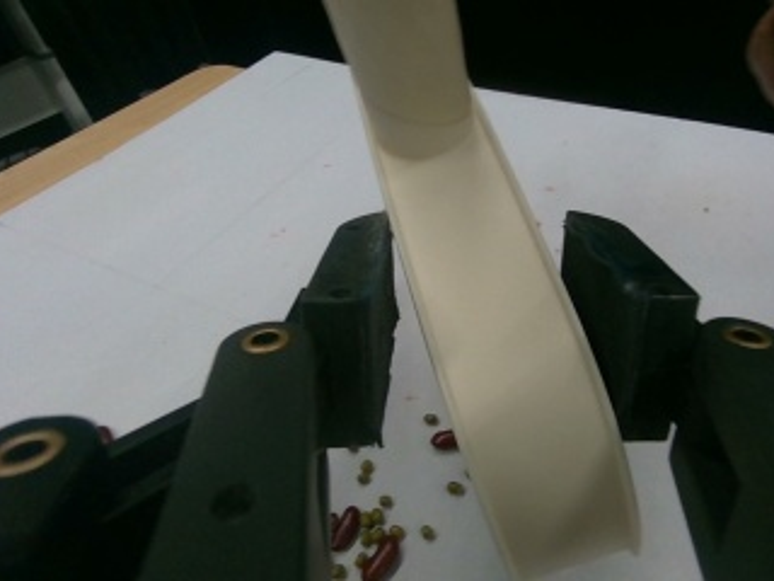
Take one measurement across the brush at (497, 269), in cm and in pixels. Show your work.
Real span ≈ 2.6 cm
Edges: (415, 297), (550, 252)
Apparent span = √((550 - 415)² + (297 - 252)²) = 142 px
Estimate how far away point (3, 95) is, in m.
1.339
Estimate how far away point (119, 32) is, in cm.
146.8
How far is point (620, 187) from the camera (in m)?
0.334
